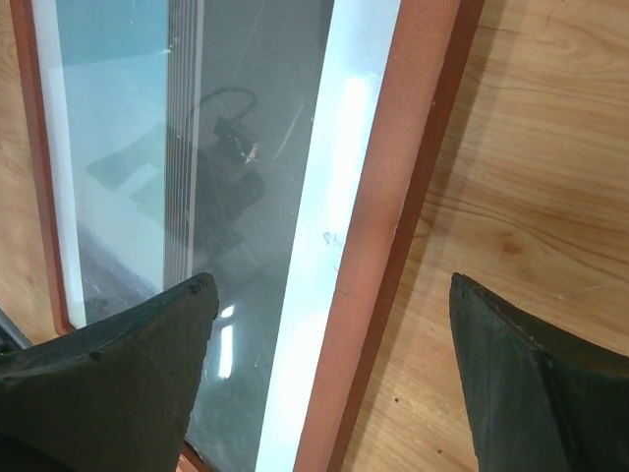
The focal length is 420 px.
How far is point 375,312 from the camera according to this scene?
7.23 inches

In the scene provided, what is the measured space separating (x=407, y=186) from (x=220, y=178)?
11.4cm

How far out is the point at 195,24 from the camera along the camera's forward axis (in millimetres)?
211

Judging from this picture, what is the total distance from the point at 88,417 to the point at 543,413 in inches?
3.28

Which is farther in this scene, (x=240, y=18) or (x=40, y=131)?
(x=40, y=131)

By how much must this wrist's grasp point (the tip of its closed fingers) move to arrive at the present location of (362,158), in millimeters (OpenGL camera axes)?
(14, 48, -19)

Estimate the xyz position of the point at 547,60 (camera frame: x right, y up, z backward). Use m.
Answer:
(0.074, 0.056, -0.128)

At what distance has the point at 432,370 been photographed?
18.7 centimetres

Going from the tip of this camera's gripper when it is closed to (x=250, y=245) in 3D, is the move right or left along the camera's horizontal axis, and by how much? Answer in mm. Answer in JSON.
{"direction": "left", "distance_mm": 39}

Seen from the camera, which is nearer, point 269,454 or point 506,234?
point 506,234

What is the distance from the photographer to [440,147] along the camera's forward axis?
15.8cm

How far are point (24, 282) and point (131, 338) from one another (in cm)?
54.2

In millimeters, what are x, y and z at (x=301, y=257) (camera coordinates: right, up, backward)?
(-6, -10, -206)

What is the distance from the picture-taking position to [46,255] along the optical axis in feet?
1.347

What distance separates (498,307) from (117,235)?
295 millimetres

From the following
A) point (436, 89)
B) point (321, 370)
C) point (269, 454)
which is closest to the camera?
point (436, 89)

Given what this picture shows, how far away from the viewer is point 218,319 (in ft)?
0.887

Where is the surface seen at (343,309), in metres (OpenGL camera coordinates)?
(0.014, -0.033, -0.192)

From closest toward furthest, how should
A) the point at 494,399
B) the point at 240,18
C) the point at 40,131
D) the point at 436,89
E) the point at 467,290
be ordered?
the point at 494,399 → the point at 467,290 → the point at 436,89 → the point at 240,18 → the point at 40,131

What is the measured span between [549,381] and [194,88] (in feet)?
0.698

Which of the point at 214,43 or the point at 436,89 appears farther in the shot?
the point at 214,43

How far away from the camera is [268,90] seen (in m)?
0.192

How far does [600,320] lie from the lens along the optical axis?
13.7 cm

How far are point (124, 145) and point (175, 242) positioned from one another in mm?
74

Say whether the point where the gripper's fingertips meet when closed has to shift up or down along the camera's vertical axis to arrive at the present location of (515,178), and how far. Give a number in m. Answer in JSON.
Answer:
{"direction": "up", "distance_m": 0.037}

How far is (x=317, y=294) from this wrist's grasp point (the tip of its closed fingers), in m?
0.056

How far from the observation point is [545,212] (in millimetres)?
140
